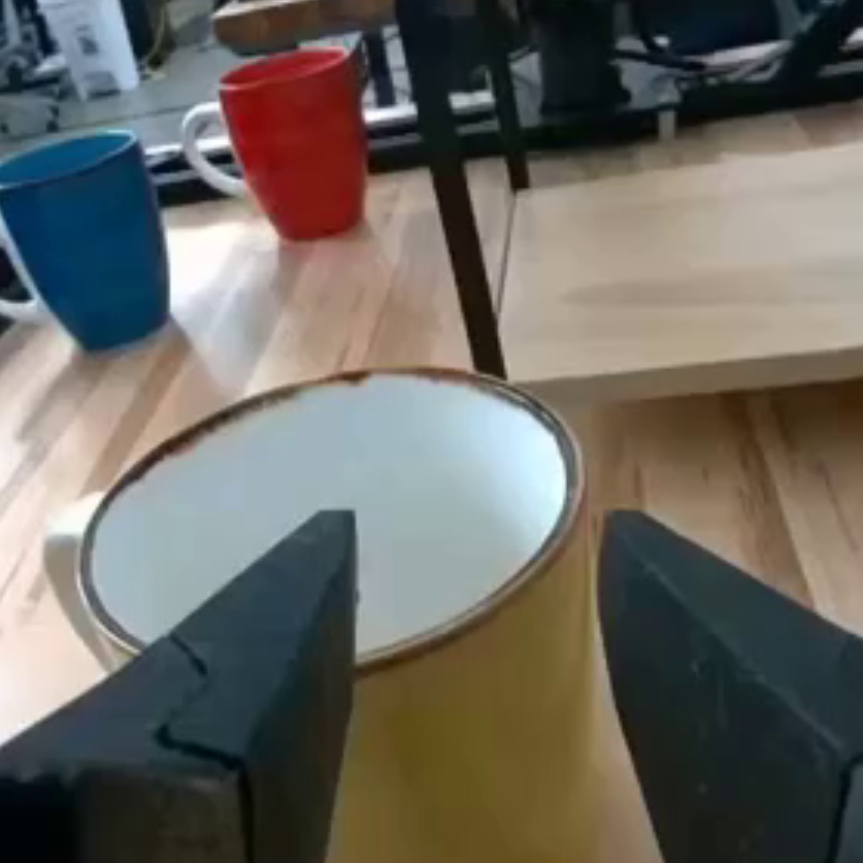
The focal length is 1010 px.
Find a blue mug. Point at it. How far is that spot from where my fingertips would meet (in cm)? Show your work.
Where the fingertips would meet: pixel (492, 558), depth ≈ 11.0 cm
Blue mug: pixel (78, 230), depth ≈ 51.8 cm
Forward = object depth - fingertip depth = 51.8 - 11.0 = 40.8 cm
Right of the fingertips ≈ -17.6 cm
Down from the fingertips ≈ -9.8 cm
Straight-line distance = √(forward² + right² + down²) = √(40.8² + (-17.6)² + (-9.8)²) = 45.5 cm
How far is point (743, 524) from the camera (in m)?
0.33
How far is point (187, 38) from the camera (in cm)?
588.7
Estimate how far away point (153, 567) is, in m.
0.19
